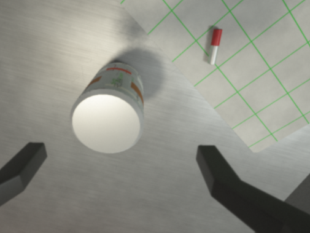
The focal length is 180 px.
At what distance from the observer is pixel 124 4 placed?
0.21 metres

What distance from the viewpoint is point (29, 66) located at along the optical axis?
24.2 cm

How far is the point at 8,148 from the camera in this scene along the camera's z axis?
313mm

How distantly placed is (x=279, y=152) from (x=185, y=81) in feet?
0.71

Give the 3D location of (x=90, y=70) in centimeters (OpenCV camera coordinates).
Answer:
(-9.5, -6.7, 25.4)

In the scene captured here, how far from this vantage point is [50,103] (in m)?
0.28

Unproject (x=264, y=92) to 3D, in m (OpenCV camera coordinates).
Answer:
(0.159, -0.037, 0.292)

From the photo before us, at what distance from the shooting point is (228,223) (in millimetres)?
447

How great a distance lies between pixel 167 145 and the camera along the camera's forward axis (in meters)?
0.33

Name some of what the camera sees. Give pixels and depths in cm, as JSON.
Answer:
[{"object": "battery", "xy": [214, 46], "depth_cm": 24.1}, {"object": "can", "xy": [110, 110], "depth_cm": 16.6}]

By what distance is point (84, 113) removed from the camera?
166 millimetres

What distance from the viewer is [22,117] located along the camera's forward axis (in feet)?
0.93
